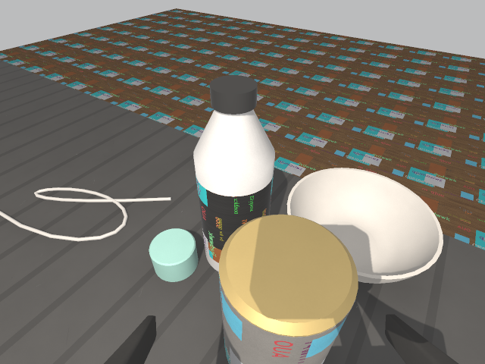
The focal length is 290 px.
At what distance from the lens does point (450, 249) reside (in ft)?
0.97

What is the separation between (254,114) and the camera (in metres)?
0.20

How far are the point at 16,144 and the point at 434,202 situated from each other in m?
1.86

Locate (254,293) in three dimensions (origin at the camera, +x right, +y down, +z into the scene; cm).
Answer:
(0.6, 5.4, 14.3)

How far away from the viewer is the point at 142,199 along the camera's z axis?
0.34m

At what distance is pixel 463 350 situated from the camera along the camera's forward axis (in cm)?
22.6

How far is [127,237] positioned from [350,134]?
2.13 meters

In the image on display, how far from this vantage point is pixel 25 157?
1.346ft

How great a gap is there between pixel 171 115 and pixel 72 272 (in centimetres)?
223.6

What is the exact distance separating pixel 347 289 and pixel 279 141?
200.1cm

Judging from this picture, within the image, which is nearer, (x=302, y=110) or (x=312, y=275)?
(x=312, y=275)

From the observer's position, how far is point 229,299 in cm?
14.4

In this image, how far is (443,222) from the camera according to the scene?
5.024ft

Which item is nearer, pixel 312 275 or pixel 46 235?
pixel 312 275

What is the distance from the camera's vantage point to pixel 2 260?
0.930 ft

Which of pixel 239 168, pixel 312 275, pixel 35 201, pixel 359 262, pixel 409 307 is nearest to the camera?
pixel 312 275

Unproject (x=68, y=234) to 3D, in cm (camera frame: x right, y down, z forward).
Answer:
(-18.2, 5.5, 30.8)
